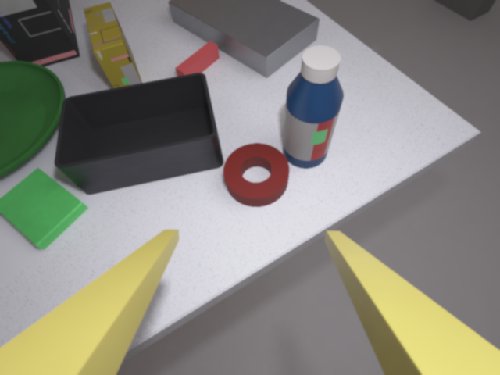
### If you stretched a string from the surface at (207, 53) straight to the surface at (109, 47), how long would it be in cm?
12.3

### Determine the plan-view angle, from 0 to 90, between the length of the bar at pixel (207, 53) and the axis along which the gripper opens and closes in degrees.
53

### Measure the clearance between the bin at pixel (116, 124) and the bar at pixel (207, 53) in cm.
4.8

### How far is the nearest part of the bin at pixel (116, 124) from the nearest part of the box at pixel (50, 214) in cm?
0.9

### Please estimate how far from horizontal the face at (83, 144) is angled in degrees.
90

